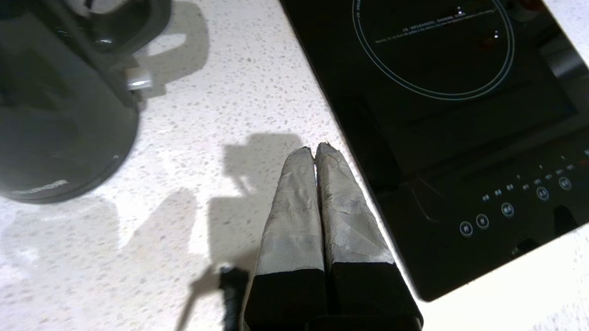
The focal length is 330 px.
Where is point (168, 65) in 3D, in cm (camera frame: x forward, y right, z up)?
(32.7, -12.6, 10.0)

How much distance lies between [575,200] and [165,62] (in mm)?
446

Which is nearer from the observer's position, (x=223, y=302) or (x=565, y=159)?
(x=223, y=302)

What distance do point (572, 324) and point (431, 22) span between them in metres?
0.34

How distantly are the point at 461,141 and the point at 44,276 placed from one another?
40.4cm

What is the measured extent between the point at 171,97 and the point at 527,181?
0.37 m

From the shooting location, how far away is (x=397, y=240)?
0.997ft

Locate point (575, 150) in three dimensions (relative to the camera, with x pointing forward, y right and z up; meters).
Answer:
(0.368, 0.311, 0.016)

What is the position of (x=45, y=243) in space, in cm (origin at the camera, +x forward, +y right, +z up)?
(25.6, -20.2, -6.3)

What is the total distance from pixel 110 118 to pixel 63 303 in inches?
5.88

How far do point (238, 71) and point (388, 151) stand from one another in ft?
0.57

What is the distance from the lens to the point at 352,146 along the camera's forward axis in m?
0.33

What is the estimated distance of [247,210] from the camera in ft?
0.96

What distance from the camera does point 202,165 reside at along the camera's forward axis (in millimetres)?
300

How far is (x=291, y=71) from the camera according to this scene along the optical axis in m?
0.35

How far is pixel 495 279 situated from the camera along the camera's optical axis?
31.2 cm

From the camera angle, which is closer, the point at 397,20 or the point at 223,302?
the point at 223,302

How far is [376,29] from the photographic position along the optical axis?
37.9cm

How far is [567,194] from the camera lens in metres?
0.35

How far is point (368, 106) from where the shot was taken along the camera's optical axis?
13.60 inches
